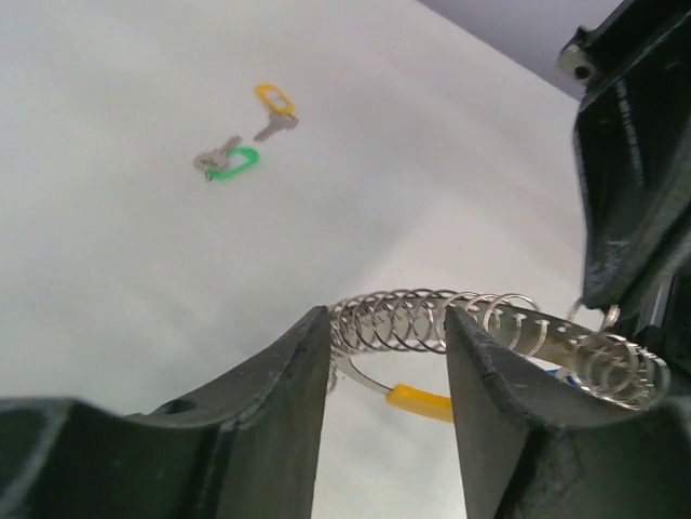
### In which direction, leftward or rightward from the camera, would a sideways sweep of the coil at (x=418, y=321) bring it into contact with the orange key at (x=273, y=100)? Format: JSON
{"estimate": "leftward"}

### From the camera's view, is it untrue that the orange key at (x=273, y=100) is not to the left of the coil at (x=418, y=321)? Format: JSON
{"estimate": "yes"}

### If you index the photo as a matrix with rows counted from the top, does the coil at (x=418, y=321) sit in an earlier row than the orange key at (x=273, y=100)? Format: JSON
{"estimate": "no"}

